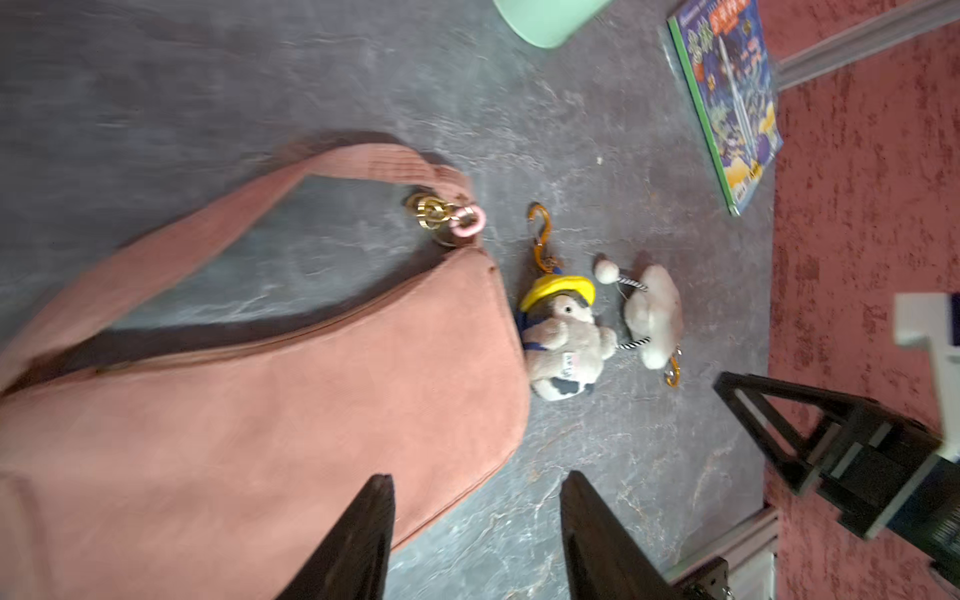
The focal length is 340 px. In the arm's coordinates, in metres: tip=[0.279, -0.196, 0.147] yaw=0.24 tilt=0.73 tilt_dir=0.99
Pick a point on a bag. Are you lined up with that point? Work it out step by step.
Bag: pixel (185, 469)
Where the gripper would land, going straight down: (364, 391)
Offset right in the picture ≈ -0.079 m
Offset up in the picture ≈ -0.022 m
Picture right, in the arm's axes = (cos(yaw), sin(yaw)) = (cos(0.24), sin(0.24)) = (0.971, 0.238)
Picture up, in the arm's axes = (-sin(yaw), cos(yaw)) = (-0.238, 0.971)
Move = offset right × picture right + offset up × picture up = -0.079 × (0.971, 0.238) + (-0.022) × (-0.238, 0.971) = (-0.071, -0.040) m
Goal = tip + move = (0.279, -0.196) + (-0.071, -0.040) = (0.208, -0.236) m
Length of the move = √((-0.071)² + (-0.040)²) = 0.081 m
Lined up (within 0.02 m)? 0.081 ≥ 0.02, so no
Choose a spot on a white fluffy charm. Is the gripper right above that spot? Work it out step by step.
White fluffy charm: pixel (651, 309)
Where the gripper would land, going straight down: (364, 391)
Offset right in the picture ≈ 0.269 m
Offset up in the picture ≈ 0.039 m
Picture right, in the arm's axes = (cos(yaw), sin(yaw)) = (cos(0.24), sin(0.24)) = (0.971, 0.238)
Picture up, in the arm's axes = (-sin(yaw), cos(yaw)) = (-0.238, 0.971)
Move = offset right × picture right + offset up × picture up = 0.269 × (0.971, 0.238) + 0.039 × (-0.238, 0.971) = (0.252, 0.102) m
Goal = tip + move = (0.279, -0.196) + (0.252, 0.102) = (0.531, -0.094) m
Length of the move = √(0.252² + 0.102²) = 0.272 m
Lined up (within 0.02 m)? 0.272 ≥ 0.02, so no
